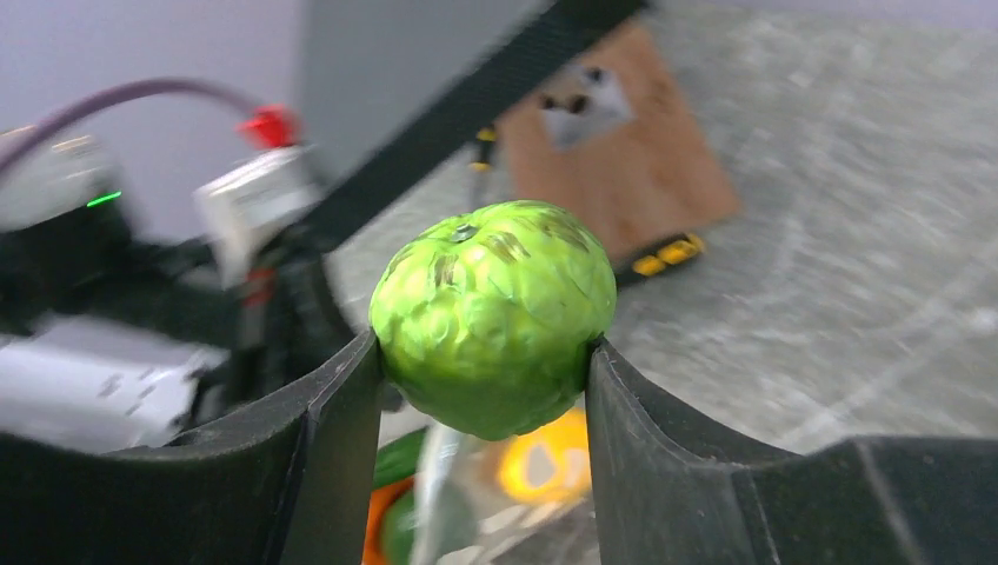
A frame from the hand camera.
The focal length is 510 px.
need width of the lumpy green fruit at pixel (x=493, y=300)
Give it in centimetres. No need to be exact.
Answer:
6 centimetres.
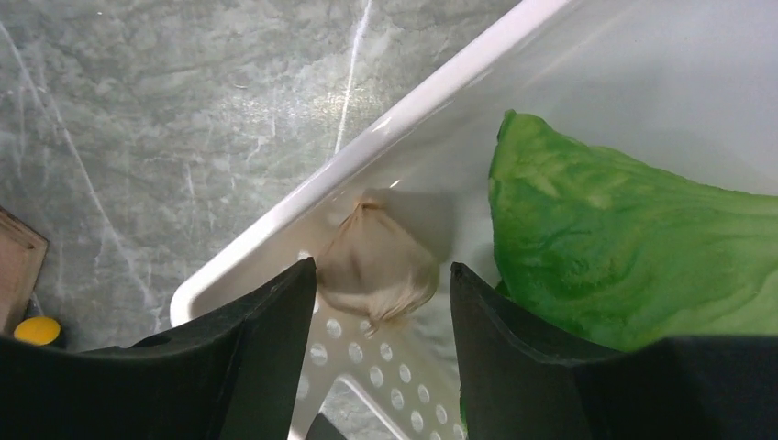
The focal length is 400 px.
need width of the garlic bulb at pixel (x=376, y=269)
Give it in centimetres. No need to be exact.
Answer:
4 centimetres.
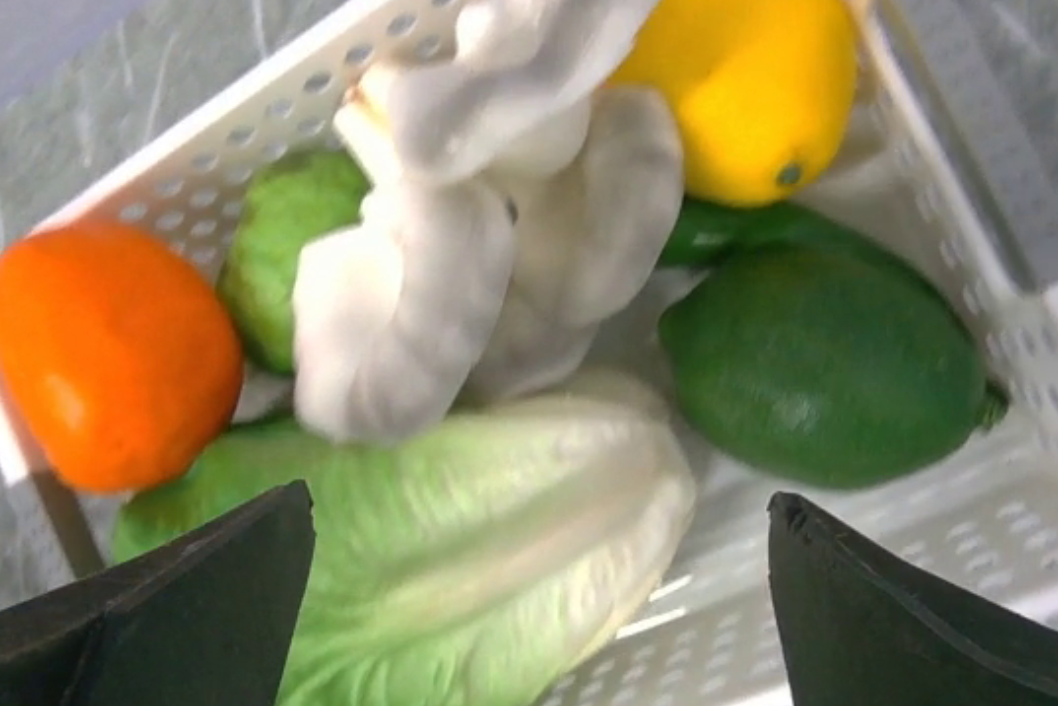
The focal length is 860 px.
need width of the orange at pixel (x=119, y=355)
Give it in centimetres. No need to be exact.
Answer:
6 centimetres.
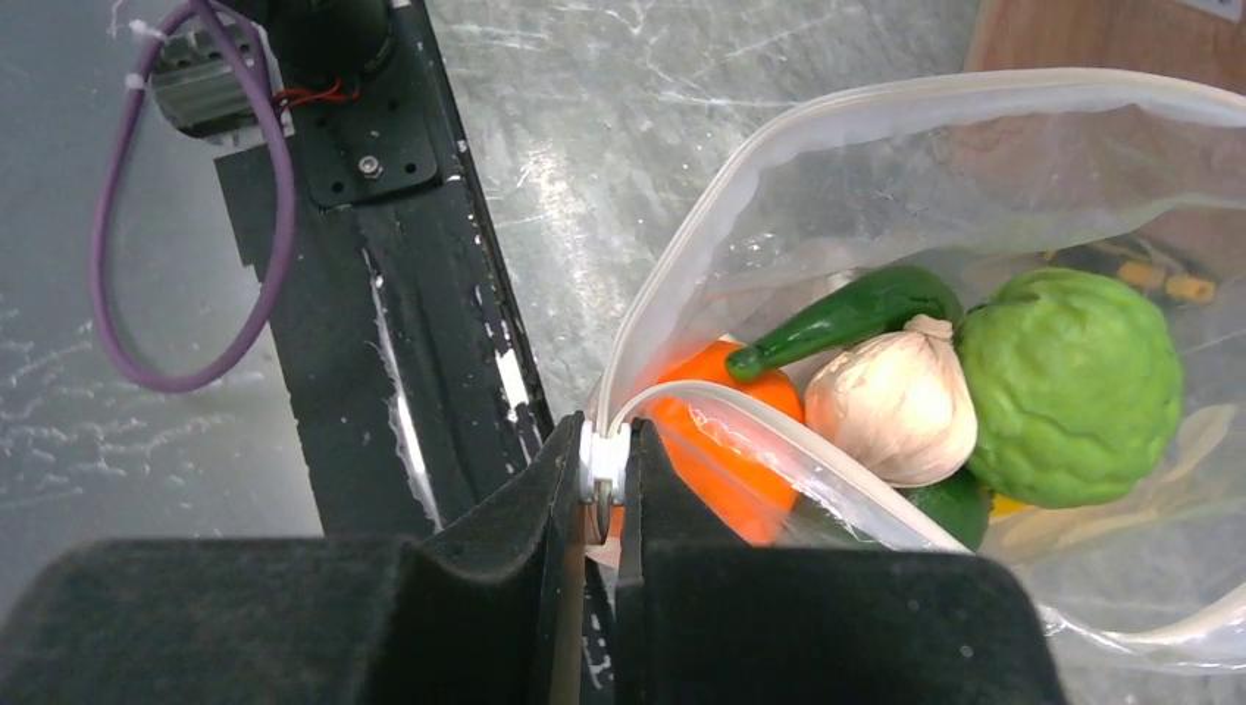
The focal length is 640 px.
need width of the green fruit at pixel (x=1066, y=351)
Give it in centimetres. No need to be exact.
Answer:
6 centimetres.
